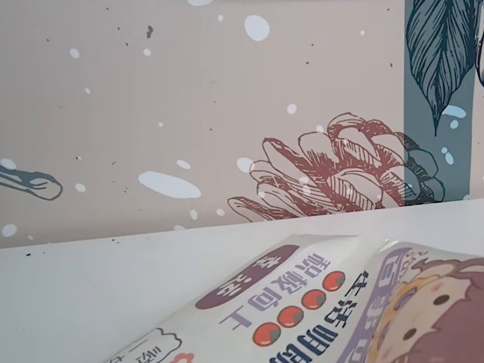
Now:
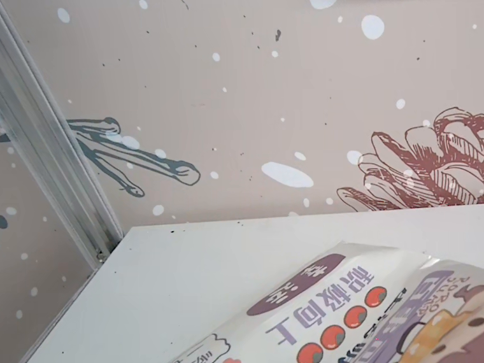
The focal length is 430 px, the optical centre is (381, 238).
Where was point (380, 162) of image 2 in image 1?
[274, 169]
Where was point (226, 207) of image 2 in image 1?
[98, 223]
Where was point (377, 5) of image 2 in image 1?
[260, 5]
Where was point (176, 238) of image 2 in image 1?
[33, 262]
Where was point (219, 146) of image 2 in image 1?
[85, 155]
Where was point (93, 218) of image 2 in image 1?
out of view
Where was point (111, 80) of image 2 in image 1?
out of view
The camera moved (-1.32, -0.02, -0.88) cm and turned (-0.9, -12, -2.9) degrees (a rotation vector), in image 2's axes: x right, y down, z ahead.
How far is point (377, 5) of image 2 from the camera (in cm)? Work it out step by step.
Same point in image 1: (260, 5)
Lens distortion: small, but non-square pixels can throw off triangulation
Depth ≈ 44.1 cm
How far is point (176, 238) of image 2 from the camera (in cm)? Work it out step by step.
Same point in image 1: (33, 262)
Lens distortion: small
With the camera's turn undone = (33, 262) rotated by (0.9, 12, 2.9) degrees = (162, 239)
Disparity in x = 162 - 176 = -14 px
Pixels from centre = 162 - 381 = -219 px
Depth = (focal length · move right - pixels from centre · move ahead) / disparity = (430 · (-1.32) - (-219) · (-0.88)) / (-14) = (-567.6 - 192.72) / (-14) = -760.32 / (-14) = 54.3 cm
